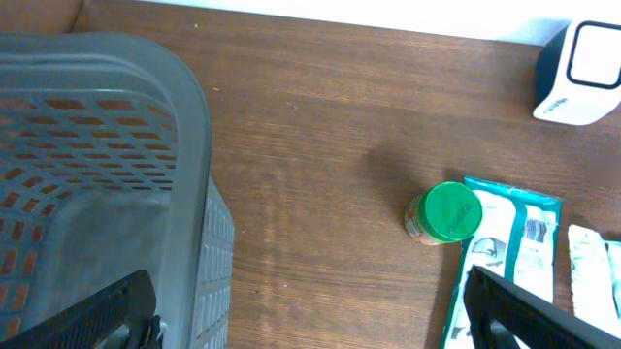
position of the jar wrt camera, x right, y down, z forward, units inches? Answer: (5.9, 1.6, 14.0)
